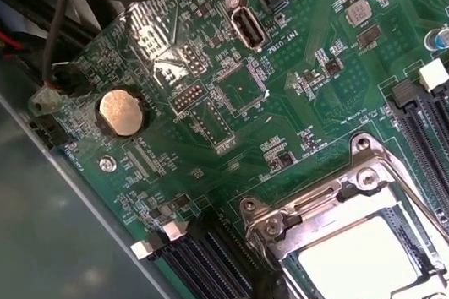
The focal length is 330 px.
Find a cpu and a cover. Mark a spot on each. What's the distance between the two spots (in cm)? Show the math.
Cpu: at (354, 260), depth ≈ 14.7 cm
Cover: at (342, 203), depth ≈ 13.9 cm
Gap in the image plane ≈ 2.7 cm
Depth gap = 14.7 - 13.9 = 0.8 cm
Straight-line distance = sqrt(gap in the image plane^2 + depth gap^2) = sqrt(2.7^2 + 0.8^2) = 2.8 cm
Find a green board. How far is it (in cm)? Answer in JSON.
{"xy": [249, 107], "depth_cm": 13.7}
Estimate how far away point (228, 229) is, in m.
0.161
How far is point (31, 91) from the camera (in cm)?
15.6
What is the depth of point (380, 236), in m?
0.142
